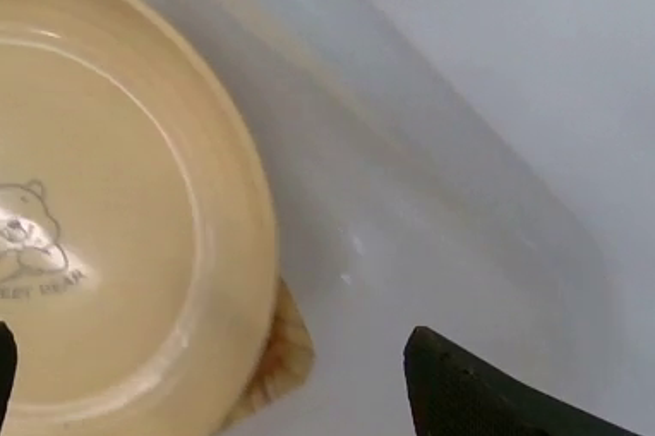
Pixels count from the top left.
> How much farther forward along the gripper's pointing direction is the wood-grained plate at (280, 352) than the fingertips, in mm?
Approx. 57 millimeters
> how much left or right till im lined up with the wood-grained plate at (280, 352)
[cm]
2.3 centimeters right
